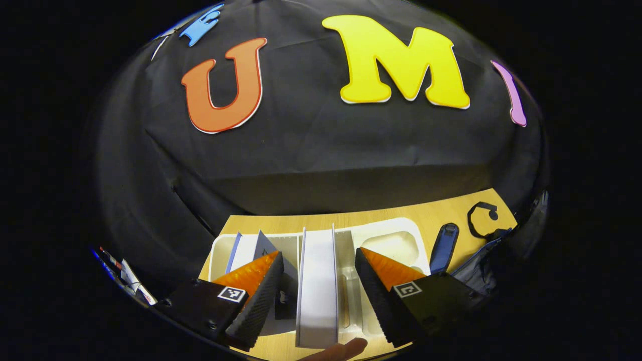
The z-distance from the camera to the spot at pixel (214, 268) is 0.19m.
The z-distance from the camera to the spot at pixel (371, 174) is 0.39m.
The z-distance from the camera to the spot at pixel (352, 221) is 0.46m.
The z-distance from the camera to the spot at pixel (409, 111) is 0.29m.
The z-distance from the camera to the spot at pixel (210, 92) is 0.28m.
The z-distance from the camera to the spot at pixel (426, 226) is 0.37m.
